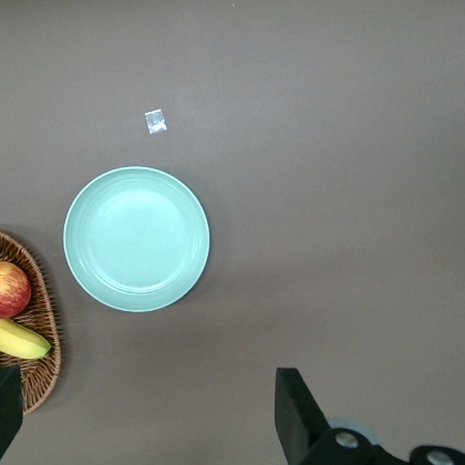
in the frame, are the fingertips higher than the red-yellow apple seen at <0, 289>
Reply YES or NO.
NO
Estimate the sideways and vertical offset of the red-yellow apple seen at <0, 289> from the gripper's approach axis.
218 millimetres to the left; 69 millimetres down
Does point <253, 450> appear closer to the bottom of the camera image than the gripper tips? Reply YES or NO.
YES
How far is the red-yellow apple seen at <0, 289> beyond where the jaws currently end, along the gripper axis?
382 millimetres
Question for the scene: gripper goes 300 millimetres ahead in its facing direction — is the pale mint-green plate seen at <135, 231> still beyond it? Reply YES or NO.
YES
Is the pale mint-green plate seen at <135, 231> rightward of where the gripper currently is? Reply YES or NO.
NO
